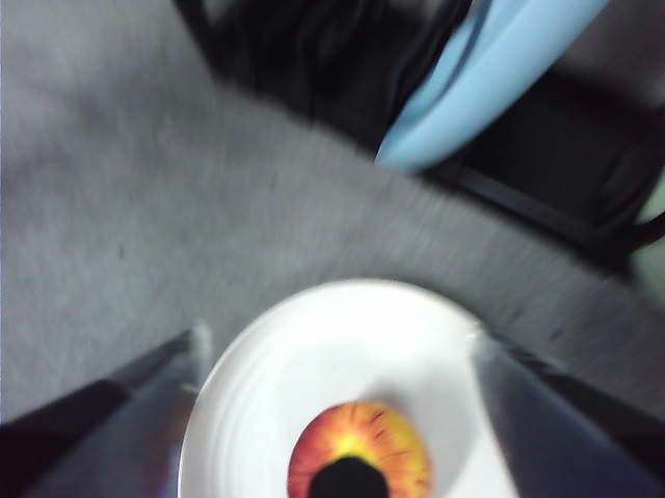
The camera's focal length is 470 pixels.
Quick one: fingertip distance to the apple at (x=358, y=451)?
Answer:
10.3 centimeters
The plate at (x=271, y=394) — depth?
Answer:
28.6 centimeters
Looking at the image, is the plate at (x=271, y=394) situated on the gripper's left or right?
Answer:
Left
